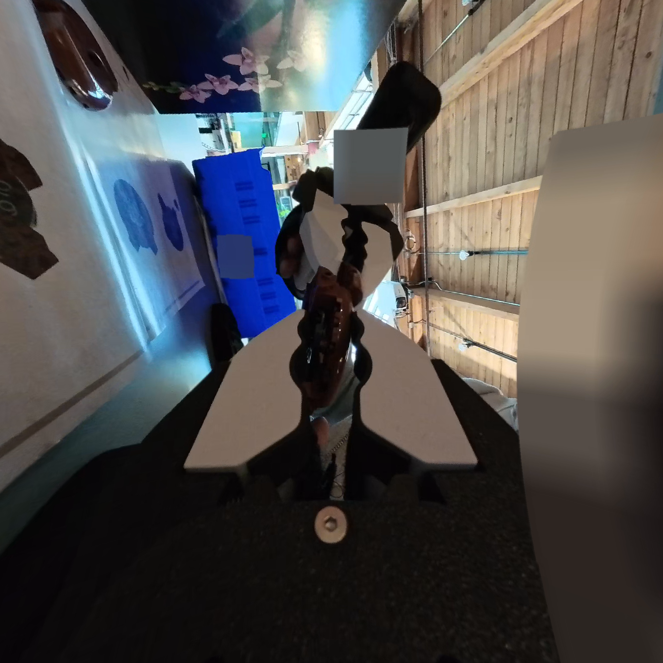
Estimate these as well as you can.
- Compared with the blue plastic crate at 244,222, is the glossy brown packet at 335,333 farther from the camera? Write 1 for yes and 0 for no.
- 0
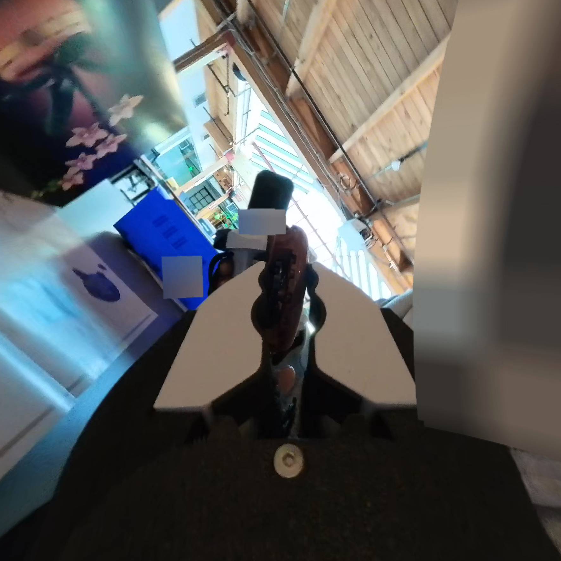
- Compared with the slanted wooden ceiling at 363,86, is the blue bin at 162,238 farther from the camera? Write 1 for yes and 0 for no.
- 0
